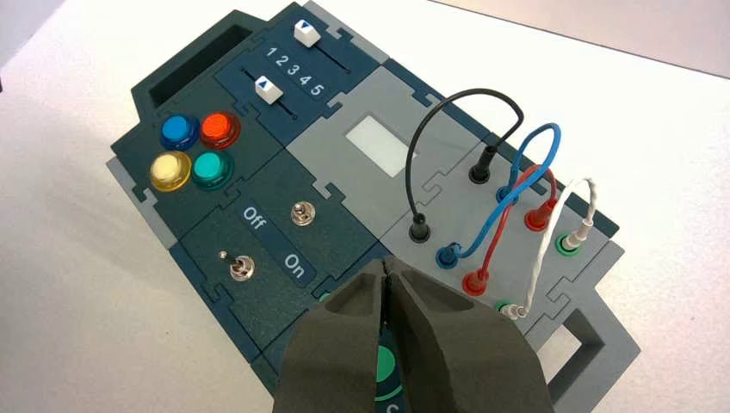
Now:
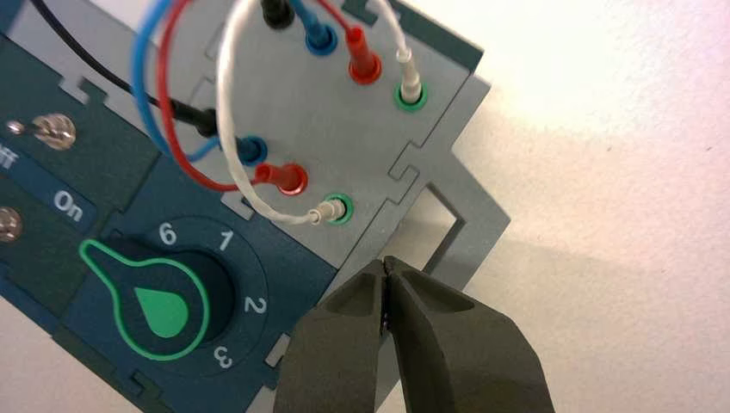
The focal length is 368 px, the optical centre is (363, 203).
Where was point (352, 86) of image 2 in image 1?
[526, 230]
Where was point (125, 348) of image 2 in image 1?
hidden
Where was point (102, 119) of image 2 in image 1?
[337, 211]
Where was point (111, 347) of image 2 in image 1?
hidden
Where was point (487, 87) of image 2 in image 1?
[622, 251]
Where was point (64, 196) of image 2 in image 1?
[293, 258]
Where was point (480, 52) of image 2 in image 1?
[616, 228]
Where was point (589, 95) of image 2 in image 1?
[673, 272]
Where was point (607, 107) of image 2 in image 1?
[688, 284]
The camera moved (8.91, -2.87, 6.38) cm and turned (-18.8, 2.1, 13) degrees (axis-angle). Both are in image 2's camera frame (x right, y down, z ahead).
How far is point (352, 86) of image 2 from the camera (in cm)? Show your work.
Match in image 1: (526, 230)
Lens distortion: small
Without the rotation = (526, 230) rotated by (18.8, -2.1, -13) degrees = (505, 71)
Shift in x = 505 - 352 = 153 px
Pixels from centre = 505 - 363 = 142 px
Depth = (focal length * move right - pixels from centre * move ahead) / shift = (368 * 8.91 - 142 * 6.38) / 153 = (3278.88 - 905.96) / 153 = 2372.92 / 153 = 15.5 cm
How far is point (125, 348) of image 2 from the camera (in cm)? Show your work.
Match in image 1: hidden, so can't triangulate
Depth ~ 16.9 cm
